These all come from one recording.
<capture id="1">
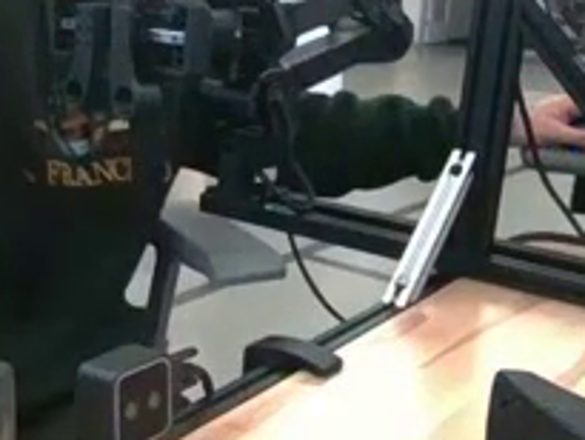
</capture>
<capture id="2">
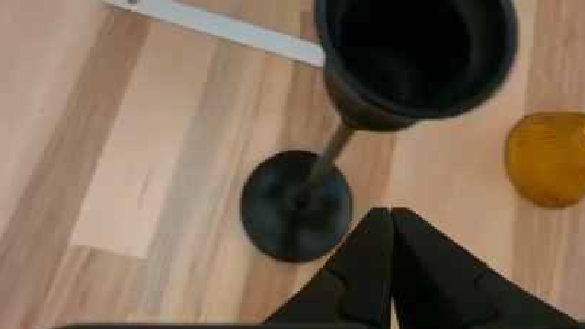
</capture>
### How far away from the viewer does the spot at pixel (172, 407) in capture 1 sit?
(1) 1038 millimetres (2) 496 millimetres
2

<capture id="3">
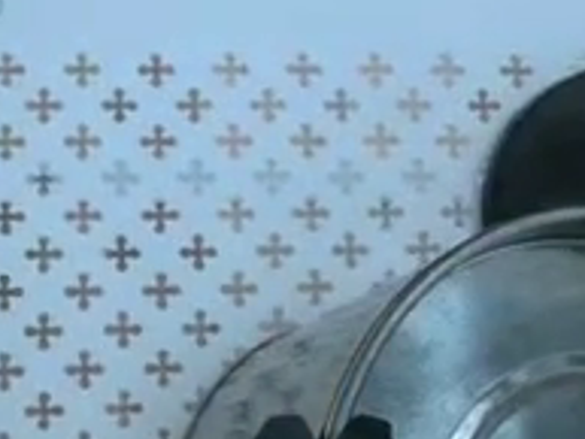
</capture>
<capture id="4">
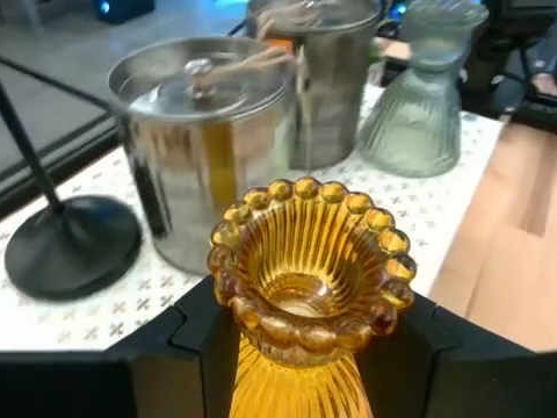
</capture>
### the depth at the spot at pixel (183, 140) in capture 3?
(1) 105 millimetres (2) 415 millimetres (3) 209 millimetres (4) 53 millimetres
3

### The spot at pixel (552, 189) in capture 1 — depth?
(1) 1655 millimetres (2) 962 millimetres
2

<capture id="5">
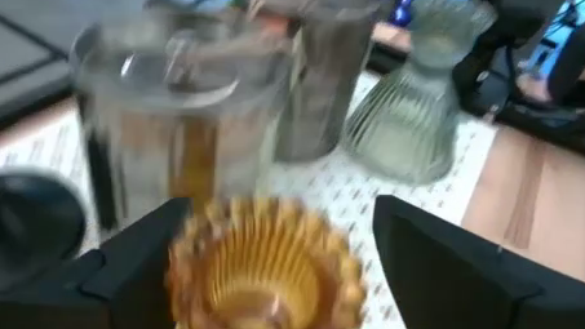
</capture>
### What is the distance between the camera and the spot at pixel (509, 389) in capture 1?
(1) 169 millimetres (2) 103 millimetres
2

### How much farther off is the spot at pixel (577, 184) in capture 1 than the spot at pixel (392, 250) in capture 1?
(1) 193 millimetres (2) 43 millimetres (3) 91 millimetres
1

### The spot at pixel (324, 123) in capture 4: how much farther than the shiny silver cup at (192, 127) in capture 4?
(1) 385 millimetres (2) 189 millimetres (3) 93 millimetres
3

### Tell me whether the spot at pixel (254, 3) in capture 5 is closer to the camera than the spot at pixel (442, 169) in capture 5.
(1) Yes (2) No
1

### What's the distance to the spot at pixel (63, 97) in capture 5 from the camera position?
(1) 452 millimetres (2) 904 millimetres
1

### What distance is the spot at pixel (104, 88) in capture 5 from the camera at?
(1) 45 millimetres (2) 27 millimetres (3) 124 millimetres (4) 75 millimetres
3

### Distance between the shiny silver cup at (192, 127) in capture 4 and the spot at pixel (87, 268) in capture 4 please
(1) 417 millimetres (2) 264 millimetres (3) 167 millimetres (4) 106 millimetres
4

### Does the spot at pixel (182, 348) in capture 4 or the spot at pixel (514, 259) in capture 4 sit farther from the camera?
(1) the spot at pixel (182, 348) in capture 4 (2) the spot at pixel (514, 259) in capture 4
2

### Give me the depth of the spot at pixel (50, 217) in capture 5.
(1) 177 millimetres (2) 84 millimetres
1

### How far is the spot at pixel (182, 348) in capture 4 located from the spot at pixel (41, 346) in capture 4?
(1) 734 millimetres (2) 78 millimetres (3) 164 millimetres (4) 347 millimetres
3

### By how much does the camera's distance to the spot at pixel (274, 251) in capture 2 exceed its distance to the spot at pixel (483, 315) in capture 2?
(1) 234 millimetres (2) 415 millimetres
1

